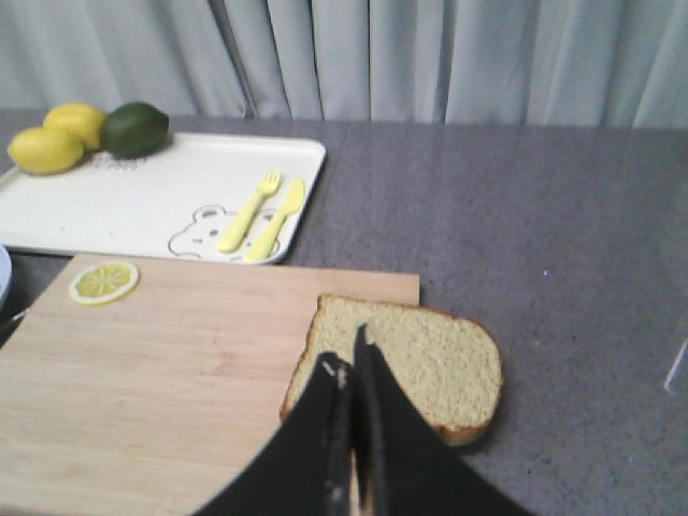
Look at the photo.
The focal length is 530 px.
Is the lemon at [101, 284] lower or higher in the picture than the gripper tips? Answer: Higher.
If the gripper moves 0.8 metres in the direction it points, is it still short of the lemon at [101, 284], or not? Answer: No.
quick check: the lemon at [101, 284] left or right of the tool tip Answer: Left.
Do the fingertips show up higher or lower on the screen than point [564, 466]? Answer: Higher.
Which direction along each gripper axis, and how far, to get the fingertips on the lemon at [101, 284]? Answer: 0.217 metres to the left, 0.127 metres down and 0.330 metres forward.
